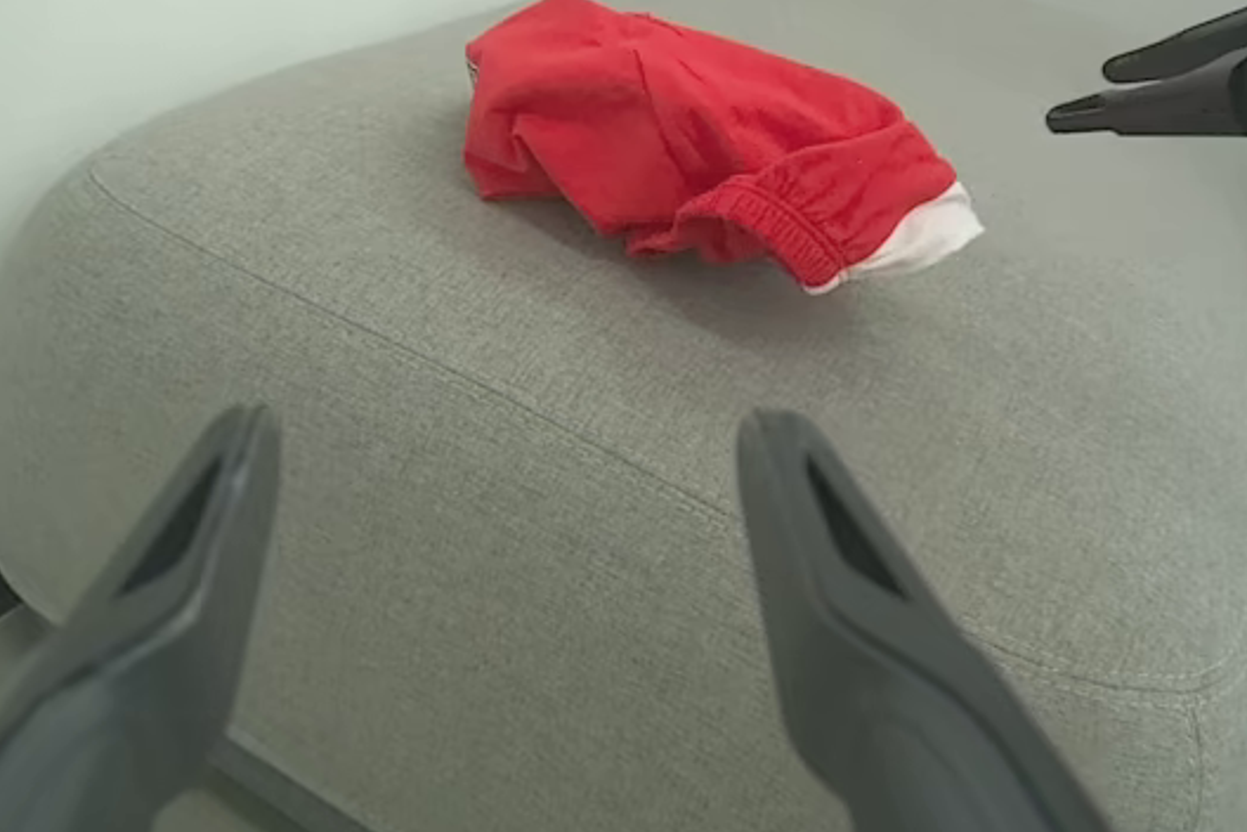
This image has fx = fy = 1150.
Query: The clothing at pixel column 728, row 154 — real length? Measure in centimeters.
Result: 20.2
Query: is the clothing at pixel column 728, row 154 over 7 cm wide
Result: Yes
